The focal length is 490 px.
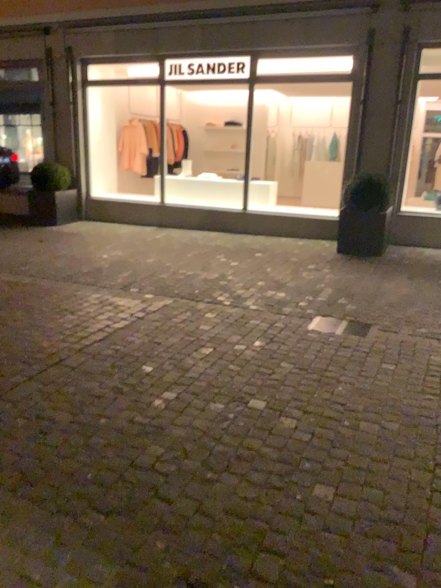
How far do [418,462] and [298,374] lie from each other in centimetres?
101

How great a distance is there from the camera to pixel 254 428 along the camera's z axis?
2.55 metres

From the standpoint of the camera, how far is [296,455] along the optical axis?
2.34m

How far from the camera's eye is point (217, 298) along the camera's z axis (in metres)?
4.77

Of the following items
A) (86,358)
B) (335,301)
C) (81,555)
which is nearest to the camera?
(81,555)

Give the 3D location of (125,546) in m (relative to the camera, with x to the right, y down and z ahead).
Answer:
(-0.35, 0.92, 1.81)

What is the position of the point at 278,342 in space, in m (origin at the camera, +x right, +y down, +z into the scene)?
(0.43, 0.37, 3.72)

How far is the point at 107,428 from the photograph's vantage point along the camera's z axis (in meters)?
2.54

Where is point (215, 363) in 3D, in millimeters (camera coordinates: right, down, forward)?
(-32, 468, 3330)

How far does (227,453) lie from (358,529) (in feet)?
2.23

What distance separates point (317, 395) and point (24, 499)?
164 centimetres

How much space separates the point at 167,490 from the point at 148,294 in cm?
291

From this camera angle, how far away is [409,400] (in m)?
2.86

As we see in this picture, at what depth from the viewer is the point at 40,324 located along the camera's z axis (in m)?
3.96

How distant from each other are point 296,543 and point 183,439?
789mm

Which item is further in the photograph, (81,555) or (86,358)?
(86,358)

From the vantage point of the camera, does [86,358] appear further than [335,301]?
No

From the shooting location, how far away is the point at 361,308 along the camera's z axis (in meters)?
4.59

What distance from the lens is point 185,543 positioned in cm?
184

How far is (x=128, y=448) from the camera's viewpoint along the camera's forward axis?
237 centimetres

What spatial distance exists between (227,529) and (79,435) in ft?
3.10

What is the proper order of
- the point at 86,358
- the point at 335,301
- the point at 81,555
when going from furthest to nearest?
the point at 335,301
the point at 86,358
the point at 81,555

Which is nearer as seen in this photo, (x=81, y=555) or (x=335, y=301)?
(x=81, y=555)
